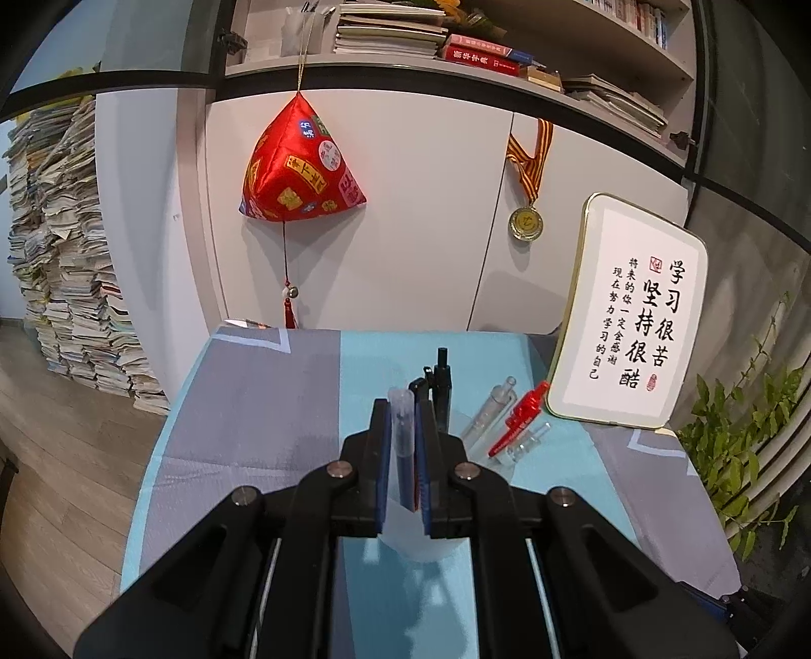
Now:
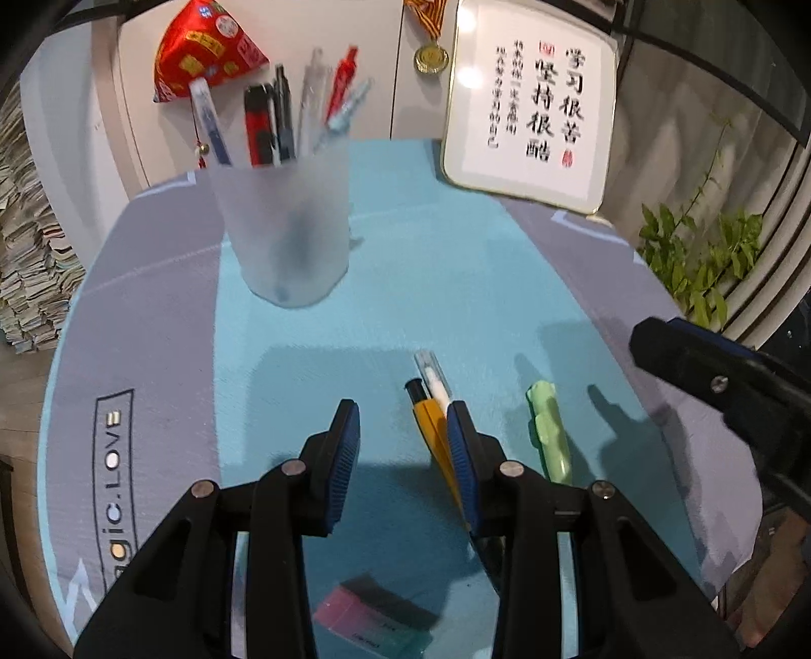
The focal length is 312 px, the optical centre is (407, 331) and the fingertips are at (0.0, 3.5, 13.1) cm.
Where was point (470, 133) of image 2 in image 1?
[576, 365]
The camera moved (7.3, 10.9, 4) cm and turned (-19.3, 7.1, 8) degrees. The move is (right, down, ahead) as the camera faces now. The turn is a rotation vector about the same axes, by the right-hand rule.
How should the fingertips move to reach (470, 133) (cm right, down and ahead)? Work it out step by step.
Same point in image 1: (576, 365)
Lens distortion: too large to triangulate
Depth by eye ≈ 25.8 cm
Right of the camera ≈ 6.2 cm
Down from the camera ≈ -19.5 cm
Offset = (right, down, depth) - fingertips = (6.2, -19.5, 25.8) - (0.0, 3.5, 13.1) = (6.2, -23.0, 12.7) cm
Would closing now pinch that exact spot? no
